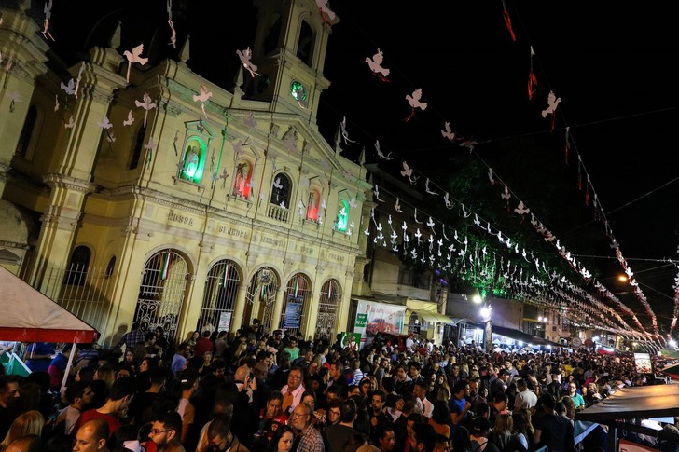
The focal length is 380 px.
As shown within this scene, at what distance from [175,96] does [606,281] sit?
1903 inches

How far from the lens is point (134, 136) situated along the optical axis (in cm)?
1744

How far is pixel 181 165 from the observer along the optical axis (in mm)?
16983

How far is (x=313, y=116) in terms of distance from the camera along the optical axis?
22486mm

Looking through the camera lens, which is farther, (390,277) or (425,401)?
(390,277)

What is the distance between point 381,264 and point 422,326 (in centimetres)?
530

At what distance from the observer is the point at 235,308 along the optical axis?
18.2 m

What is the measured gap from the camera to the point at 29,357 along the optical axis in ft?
35.4

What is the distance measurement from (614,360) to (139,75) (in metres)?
35.0

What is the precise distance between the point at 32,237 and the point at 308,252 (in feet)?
38.6

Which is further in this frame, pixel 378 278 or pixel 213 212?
pixel 378 278

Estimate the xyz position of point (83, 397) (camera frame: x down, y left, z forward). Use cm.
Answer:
(197, 290, 456)

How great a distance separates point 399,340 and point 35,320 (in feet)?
53.0

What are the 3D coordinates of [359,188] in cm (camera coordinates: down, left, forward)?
(-238, -139, 2419)

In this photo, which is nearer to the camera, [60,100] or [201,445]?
[201,445]

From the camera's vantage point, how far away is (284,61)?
20941mm

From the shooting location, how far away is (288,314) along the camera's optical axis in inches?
810

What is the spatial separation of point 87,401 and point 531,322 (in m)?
48.3

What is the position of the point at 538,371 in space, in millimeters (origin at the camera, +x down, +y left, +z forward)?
(5409, -7440, 13561)

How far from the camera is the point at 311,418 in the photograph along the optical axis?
466 centimetres

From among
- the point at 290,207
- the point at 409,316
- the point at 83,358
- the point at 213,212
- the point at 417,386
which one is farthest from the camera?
the point at 409,316

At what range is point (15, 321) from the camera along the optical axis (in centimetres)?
552

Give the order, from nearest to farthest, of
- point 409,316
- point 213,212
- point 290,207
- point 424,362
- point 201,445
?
point 201,445 → point 424,362 → point 213,212 → point 290,207 → point 409,316
